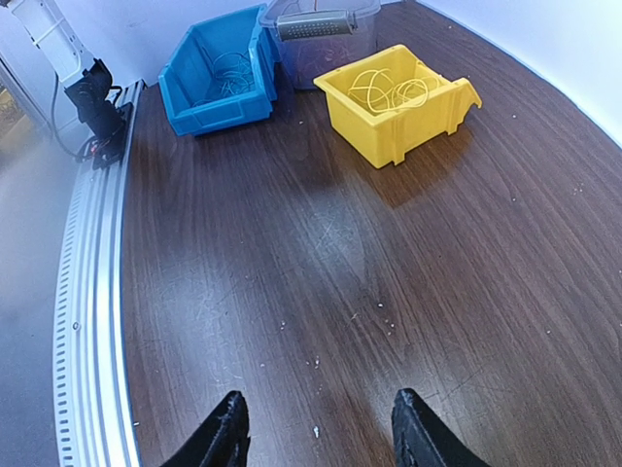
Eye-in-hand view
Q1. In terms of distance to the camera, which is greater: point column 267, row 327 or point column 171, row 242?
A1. The more distant is point column 171, row 242.

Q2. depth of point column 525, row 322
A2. It's 24.9cm away.

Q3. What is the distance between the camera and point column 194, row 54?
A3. Point column 194, row 54 sits about 50.2cm away.

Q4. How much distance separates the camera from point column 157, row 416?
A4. Its depth is about 26.1cm.

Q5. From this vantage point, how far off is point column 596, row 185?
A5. That's 30.4cm.

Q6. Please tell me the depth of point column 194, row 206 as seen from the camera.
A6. I'd estimate 39.8cm.

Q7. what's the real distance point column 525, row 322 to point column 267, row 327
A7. Around 23.9cm.

